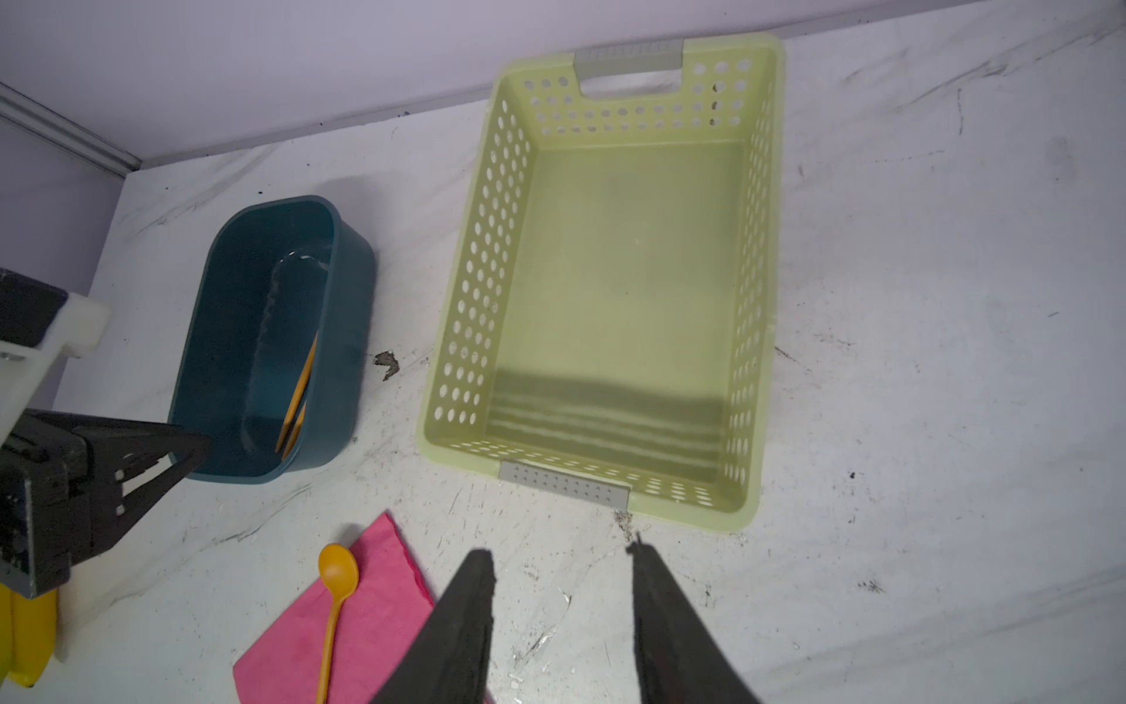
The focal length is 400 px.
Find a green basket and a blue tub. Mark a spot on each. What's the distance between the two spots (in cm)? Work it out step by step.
Green basket: pixel (600, 362), depth ≈ 32.4 cm
Blue tub: pixel (287, 287), depth ≈ 44.1 cm
Difference in the image plane ≈ 34.3 cm
Depth difference = 44.1 − 32.4 = 11.7 cm
Distance = √(difference in the image plane² + depth difference²) = √(34.3² + 11.7²) = 36.2 cm
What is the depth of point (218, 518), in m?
0.40
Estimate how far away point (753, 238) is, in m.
0.27
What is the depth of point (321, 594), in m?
0.35
